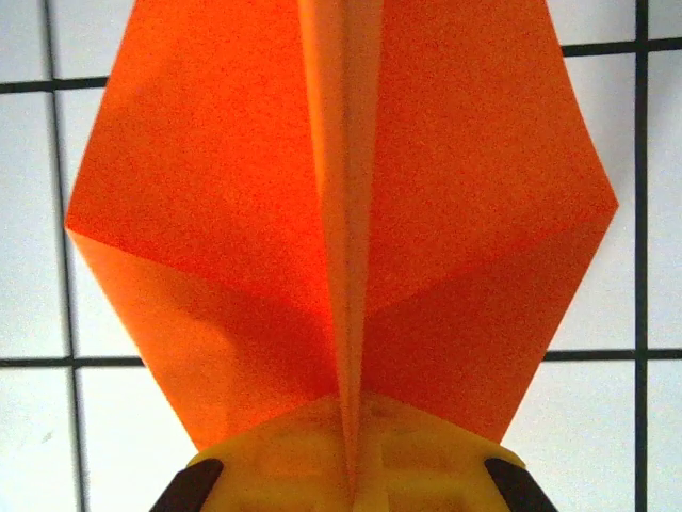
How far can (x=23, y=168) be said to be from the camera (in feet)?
0.494

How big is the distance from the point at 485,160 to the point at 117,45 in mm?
141

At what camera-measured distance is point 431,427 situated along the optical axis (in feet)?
0.240

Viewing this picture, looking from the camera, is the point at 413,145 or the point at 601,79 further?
the point at 601,79

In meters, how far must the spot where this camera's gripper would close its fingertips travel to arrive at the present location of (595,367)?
0.096

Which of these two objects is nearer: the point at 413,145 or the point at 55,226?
the point at 413,145

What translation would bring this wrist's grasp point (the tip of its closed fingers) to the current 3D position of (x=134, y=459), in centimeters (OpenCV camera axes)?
(-7.8, 3.9, 6.1)

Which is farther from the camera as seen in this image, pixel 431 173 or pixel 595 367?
pixel 595 367

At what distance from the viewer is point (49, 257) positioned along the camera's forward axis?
5.98 inches

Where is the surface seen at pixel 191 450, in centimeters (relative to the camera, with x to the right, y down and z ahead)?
(-5.4, 6.9, 15.2)

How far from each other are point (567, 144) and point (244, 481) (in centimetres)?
7.4

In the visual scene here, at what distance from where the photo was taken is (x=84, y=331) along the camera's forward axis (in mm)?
153

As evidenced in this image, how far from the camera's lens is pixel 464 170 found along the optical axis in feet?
0.219

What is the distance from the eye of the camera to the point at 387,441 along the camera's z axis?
70 millimetres

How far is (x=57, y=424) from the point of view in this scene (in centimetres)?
15.5

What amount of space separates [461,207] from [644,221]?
106 millimetres

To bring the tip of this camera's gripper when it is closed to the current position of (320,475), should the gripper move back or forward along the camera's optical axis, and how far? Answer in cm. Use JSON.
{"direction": "back", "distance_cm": 3.3}

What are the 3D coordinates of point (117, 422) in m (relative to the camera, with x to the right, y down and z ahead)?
(-0.082, 0.060, 0.154)

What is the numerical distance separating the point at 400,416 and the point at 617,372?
0.341 ft

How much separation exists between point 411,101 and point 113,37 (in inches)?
5.20

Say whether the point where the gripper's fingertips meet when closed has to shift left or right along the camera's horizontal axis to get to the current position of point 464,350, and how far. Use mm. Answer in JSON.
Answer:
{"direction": "right", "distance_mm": 20}

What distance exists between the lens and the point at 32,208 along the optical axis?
0.151 metres

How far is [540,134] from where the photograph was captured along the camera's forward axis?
0.229 ft

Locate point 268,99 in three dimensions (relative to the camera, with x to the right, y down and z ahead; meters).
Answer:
(-0.011, -0.024, 0.062)
